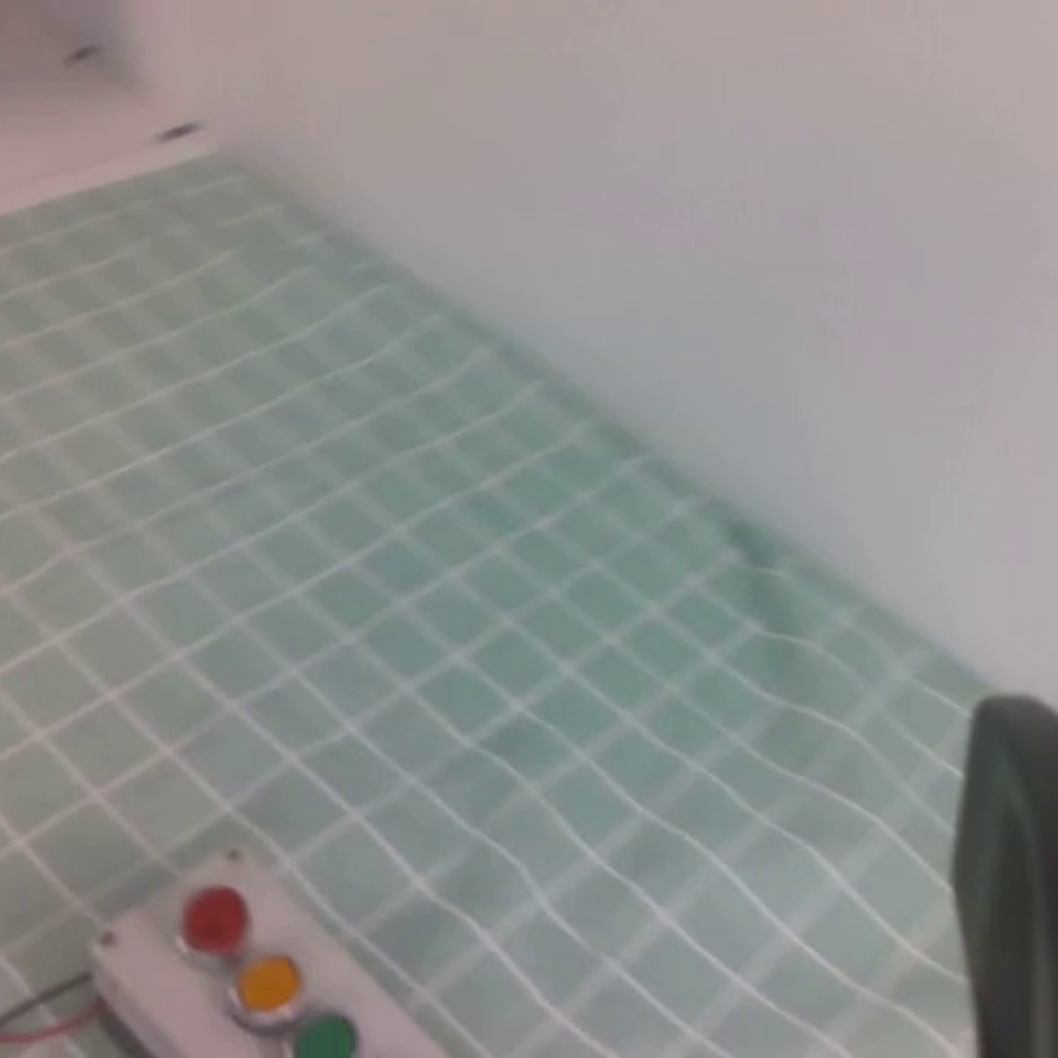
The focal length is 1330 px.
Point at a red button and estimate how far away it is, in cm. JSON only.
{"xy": [214, 913], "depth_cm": 52.1}
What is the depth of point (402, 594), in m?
0.780
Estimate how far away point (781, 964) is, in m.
0.639
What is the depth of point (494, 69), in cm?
85.7
